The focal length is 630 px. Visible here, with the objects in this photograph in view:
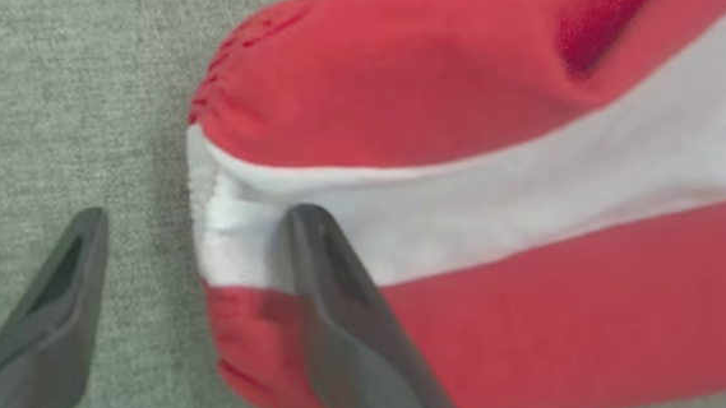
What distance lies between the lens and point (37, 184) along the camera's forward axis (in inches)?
3.95

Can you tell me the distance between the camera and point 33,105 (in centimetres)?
10.3

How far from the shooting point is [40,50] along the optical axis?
0.106 meters

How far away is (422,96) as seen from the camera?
9.9 centimetres

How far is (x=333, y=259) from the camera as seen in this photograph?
93 millimetres

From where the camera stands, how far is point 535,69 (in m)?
0.099

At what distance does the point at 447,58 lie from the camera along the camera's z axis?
9.7cm

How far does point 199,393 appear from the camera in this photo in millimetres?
109

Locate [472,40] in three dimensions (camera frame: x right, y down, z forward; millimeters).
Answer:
(15, -24, 96)

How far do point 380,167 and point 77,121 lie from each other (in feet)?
0.184

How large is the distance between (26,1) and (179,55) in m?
0.032

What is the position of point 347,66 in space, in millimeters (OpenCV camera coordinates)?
(-2, -21, 97)

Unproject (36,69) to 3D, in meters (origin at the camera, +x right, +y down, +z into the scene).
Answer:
(-0.060, -0.026, 0.105)

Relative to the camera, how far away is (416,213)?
111 mm

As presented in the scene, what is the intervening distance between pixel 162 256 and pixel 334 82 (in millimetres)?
45
